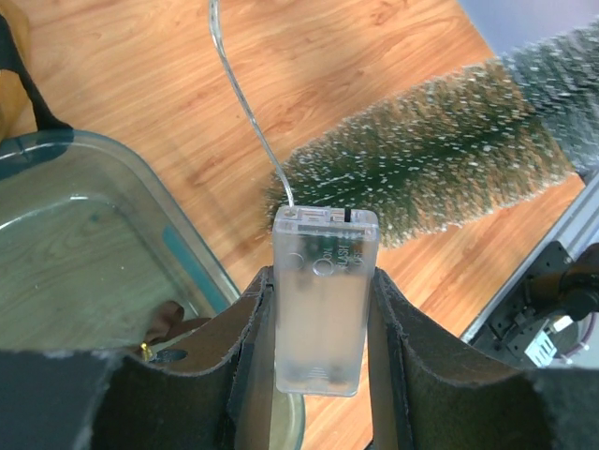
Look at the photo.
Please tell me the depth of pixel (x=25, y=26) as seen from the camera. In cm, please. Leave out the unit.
44.1

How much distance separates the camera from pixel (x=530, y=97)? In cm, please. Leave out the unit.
22.9

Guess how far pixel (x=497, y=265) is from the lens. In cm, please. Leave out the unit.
57.2

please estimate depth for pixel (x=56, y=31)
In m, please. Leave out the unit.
0.454

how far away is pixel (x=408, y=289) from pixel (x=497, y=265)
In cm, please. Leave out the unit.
16.0

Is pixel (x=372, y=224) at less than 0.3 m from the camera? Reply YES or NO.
YES

